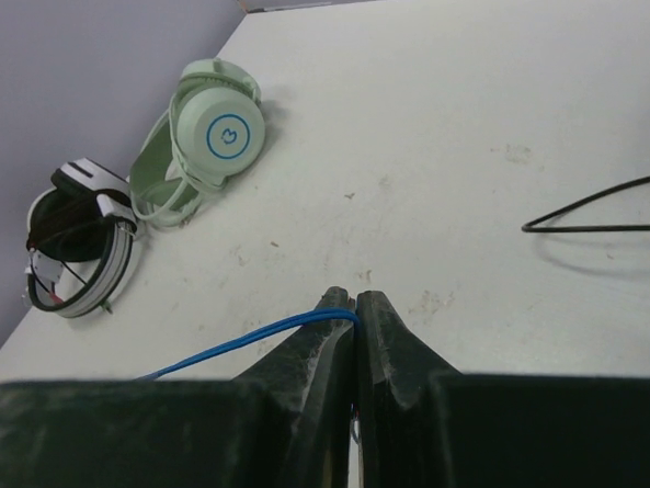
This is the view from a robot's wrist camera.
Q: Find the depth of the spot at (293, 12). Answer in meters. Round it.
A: 0.74 meters
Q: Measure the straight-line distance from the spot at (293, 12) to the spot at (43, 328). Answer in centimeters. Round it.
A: 58 centimeters
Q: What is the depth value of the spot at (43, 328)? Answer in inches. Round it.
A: 27 inches
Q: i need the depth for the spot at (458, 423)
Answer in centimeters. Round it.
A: 3 centimeters
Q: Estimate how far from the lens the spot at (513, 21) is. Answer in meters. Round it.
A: 0.45 meters
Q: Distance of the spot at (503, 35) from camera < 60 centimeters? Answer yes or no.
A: yes
